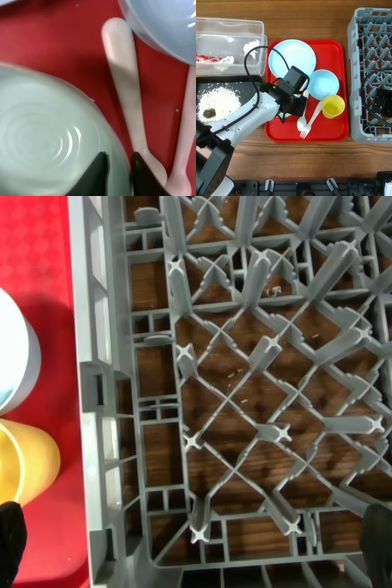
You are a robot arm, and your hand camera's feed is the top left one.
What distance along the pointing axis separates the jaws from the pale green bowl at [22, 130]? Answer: 2.5 cm
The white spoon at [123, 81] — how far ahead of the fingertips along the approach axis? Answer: 5.4 cm
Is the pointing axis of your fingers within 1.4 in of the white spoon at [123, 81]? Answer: Yep
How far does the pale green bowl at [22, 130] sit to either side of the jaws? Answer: Left by 6.4 cm
